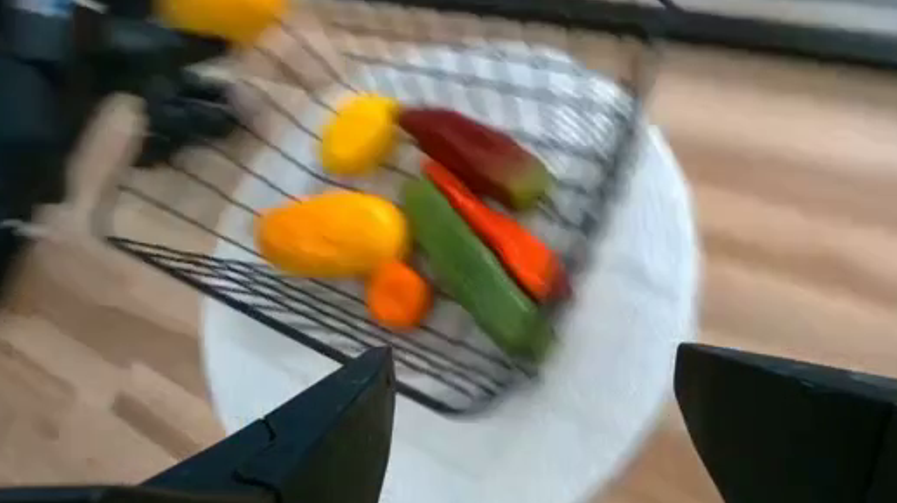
### Suppose the yellow fruit near (330,236) is dragged straight away from the green pepper near (472,278). Which way does it move in the camera's view, right or left?
left

### To slide the yellow fruit near (330,236) away from the green pepper near (472,278), which way do I push it, left or right, from the camera's view?
left

